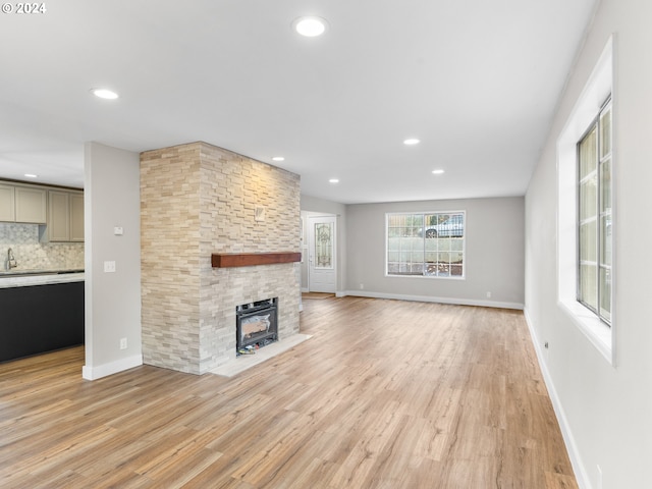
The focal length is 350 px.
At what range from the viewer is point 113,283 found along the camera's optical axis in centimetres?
381

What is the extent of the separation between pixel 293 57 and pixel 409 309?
6.21 m

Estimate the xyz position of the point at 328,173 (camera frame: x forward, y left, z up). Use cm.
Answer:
(530, -4, 106)

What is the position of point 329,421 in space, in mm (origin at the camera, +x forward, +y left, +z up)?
(2717, -27, -1360)

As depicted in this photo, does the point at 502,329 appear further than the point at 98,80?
Yes

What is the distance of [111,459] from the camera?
224cm

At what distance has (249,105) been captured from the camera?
8.82 feet

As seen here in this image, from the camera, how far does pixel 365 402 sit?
304 cm

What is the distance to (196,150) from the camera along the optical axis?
12.1 feet

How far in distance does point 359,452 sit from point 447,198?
6.57 m

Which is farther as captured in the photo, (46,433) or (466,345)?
(466,345)

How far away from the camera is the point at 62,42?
72.7 inches

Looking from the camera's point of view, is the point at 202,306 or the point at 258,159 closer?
the point at 202,306

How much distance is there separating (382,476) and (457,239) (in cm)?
681

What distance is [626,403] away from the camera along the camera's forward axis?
125 cm

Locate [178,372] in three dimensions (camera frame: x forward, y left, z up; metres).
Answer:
(3.78, 1.58, -1.37)

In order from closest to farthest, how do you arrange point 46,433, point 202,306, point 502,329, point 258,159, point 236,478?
point 236,478 → point 46,433 → point 202,306 → point 258,159 → point 502,329

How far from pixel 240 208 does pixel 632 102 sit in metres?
3.65

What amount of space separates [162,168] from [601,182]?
392 centimetres

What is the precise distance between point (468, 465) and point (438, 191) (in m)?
5.42

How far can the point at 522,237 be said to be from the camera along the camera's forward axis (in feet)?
24.6

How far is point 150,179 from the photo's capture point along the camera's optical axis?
4008mm

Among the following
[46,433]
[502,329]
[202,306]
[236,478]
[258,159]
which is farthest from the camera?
[502,329]
